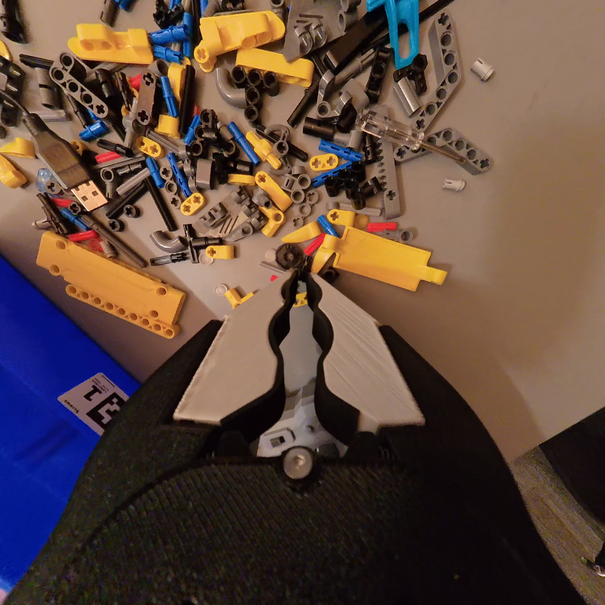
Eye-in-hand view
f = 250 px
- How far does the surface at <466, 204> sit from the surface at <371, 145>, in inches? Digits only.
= 2.5
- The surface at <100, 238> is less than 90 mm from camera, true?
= No.
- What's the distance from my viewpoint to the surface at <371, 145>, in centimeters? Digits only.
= 13.3
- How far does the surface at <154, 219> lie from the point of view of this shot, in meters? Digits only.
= 0.153
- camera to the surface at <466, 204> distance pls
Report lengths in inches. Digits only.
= 5.6
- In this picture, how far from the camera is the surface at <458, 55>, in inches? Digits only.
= 5.0
